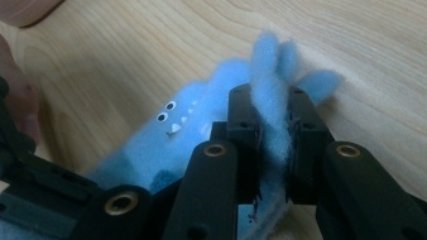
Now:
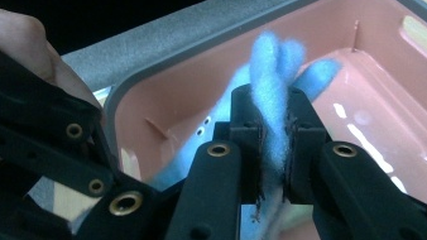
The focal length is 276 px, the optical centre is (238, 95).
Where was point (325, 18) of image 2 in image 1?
out of view
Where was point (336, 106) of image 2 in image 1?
out of view
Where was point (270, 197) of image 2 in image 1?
moved
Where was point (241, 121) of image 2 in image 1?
on the gripper
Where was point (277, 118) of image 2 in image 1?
moved
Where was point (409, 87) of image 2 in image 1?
out of view
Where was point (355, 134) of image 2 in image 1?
out of view
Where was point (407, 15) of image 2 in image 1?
out of view
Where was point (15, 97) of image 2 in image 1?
moved
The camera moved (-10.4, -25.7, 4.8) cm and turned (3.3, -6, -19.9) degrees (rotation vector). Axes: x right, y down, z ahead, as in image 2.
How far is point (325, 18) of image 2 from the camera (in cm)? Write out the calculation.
Same point in image 1: out of view, so can't triangulate
Estimated depth ≈ 26.7 cm
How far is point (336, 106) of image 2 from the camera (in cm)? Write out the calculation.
Same point in image 1: out of view, so can't triangulate
Estimated depth ≈ 27.2 cm
